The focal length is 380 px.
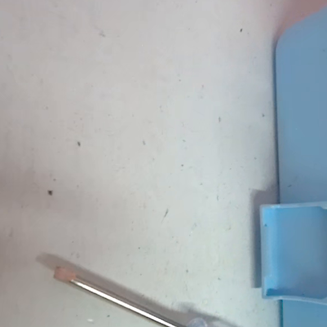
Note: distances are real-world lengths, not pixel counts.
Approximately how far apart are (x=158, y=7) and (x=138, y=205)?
0.289 feet

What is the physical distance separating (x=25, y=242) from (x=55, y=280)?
1.8 cm

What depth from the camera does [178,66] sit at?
0.191m

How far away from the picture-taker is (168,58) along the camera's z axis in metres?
0.188

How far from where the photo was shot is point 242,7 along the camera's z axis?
0.224 m

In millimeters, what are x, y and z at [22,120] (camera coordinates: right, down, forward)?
(-51, -14, 145)

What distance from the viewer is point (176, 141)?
0.603 feet

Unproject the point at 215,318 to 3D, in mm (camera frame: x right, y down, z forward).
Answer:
(27, 74, 184)

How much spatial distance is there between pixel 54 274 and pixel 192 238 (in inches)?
2.75

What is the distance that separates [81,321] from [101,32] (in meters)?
0.112

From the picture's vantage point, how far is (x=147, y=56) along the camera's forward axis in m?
0.181

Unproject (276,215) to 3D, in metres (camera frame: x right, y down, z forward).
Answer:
(0.062, 0.027, 0.202)

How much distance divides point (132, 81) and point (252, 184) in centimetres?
8.6

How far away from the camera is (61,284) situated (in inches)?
5.63

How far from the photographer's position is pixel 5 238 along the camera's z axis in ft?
0.441

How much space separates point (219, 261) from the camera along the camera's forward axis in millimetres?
190

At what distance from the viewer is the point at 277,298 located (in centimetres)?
19.1
